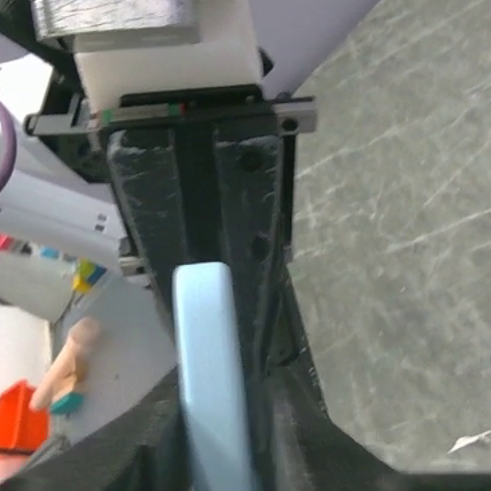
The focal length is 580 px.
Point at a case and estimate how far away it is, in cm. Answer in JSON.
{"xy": [221, 427], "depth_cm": 11.8}
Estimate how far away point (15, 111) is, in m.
0.33
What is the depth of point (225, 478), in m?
0.12
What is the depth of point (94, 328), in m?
0.98
